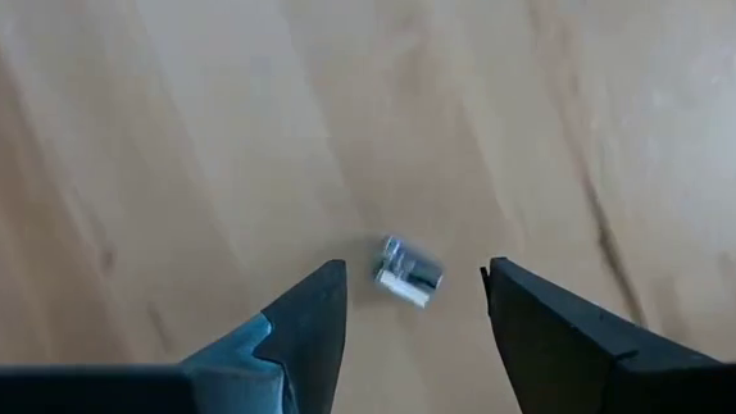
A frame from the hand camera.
point column 628, row 145 camera depth (millimeters) = 144
point column 552, row 262 to point column 628, row 145 straight line (millimeters) = 50
point column 552, row 262 depth (from camera) (millimeters) = 146
estimated depth of point column 730, row 123 (millimeters) = 144
point column 539, row 210 observed depth (millimeters) = 145
measured depth of point column 186, row 276 (millimeters) = 143
